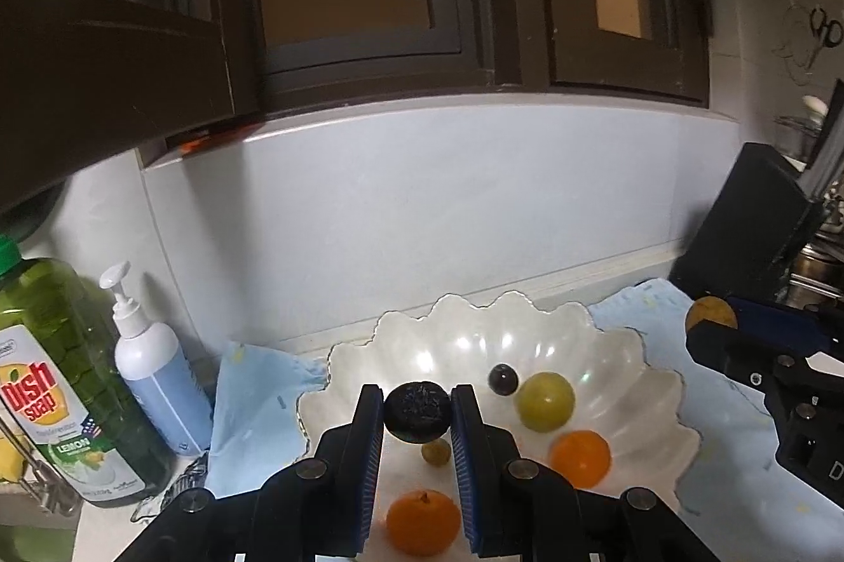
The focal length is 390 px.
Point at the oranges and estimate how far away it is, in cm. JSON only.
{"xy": [424, 522], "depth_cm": 20.9}
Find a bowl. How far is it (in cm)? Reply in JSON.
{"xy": [642, 373], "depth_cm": 27.8}
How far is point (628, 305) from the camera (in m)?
0.419
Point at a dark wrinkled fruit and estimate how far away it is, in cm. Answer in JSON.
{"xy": [417, 410], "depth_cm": 11.9}
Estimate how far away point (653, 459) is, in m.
0.223
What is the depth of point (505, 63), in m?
0.388
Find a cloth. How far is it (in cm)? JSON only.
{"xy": [255, 392], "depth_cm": 33.3}
